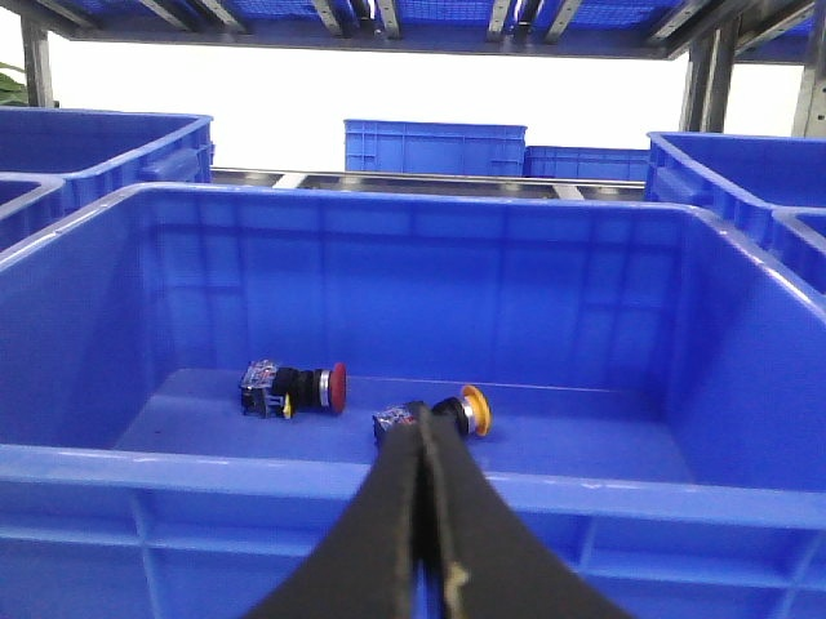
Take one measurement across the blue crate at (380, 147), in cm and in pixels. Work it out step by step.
Real size ≈ 41.6 cm
Edge pixels: (346, 145), (523, 151)
Apparent size = √((523 - 346)² + (151 - 145)²) = 177 px
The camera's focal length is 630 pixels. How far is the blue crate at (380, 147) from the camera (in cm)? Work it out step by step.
Distance from the camera = focal length × real size / apparent size = 630 × 41.6 / 177 = 148.1 cm
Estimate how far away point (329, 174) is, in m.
1.15
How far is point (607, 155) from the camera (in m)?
1.81
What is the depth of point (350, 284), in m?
0.50
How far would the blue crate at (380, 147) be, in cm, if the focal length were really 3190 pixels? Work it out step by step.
Distance from the camera = focal length × real size / apparent size = 3190 × 41.6 / 177 = 749.7 cm
